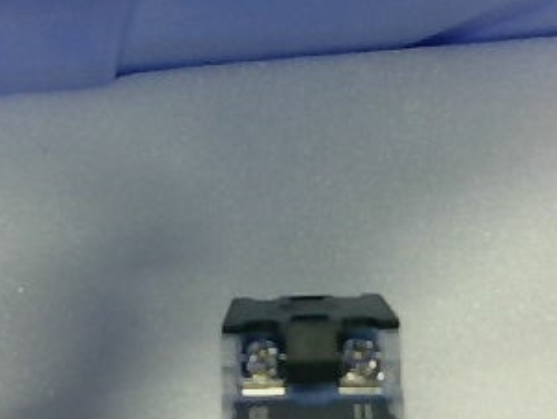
I need to know which of the spot at pixel (81, 45) and the spot at pixel (75, 276) is farther from the camera.
Answer:
spot at pixel (75, 276)
How long would a straight line from the spot at pixel (166, 138) to the spot at pixel (291, 324) be, in m?
Answer:
0.061
What's the z-distance of the spot at pixel (291, 324) from the camera, in m?
Answer:
0.155
Please estimate how far the spot at pixel (75, 276) lies from the spot at pixel (81, 45). I need it in m.
Answer:
0.071
Estimate how far from the lens the spot at pixel (166, 138) is. I need it in m.
Answer:
0.195
What's the camera's distance to the spot at pixel (176, 194), in m?
Answer:
0.196
If you stretched a string from the spot at pixel (524, 133) straight to the spot at pixel (397, 101), how long would it be, in m?
Answer:
0.033
